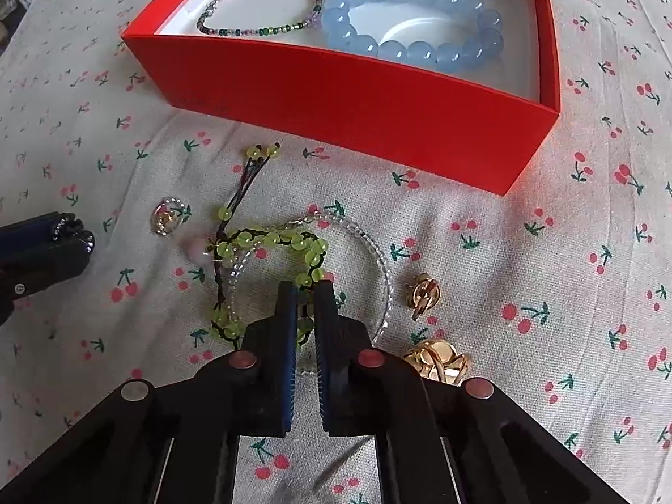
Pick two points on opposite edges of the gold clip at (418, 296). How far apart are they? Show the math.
Actual span ~ 1.3 cm
Edges: (408, 305), (437, 282)
Apparent span = sqrt((437 - 408)**2 + (305 - 282)**2) = 37 px
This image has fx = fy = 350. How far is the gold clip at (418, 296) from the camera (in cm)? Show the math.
Depth = focal length * actual span / apparent span = 350 * 1.3 / 37 = 12.3 cm
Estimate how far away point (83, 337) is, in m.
0.132
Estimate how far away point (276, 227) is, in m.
0.140
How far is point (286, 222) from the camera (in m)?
0.140
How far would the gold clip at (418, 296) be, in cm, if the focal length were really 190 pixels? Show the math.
Depth = focal length * actual span / apparent span = 190 * 1.3 / 37 = 6.7 cm
